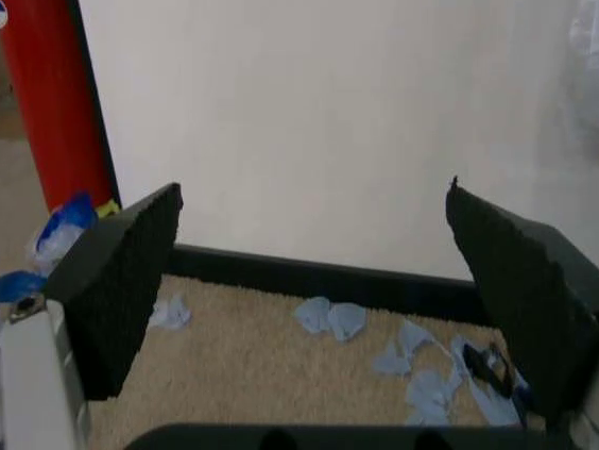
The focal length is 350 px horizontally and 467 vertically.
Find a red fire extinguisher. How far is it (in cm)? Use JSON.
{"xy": [41, 77], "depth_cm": 52.9}
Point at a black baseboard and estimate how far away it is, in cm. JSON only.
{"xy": [318, 282], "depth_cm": 52.5}
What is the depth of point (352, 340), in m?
0.470
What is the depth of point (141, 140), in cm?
55.2
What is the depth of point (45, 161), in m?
0.572
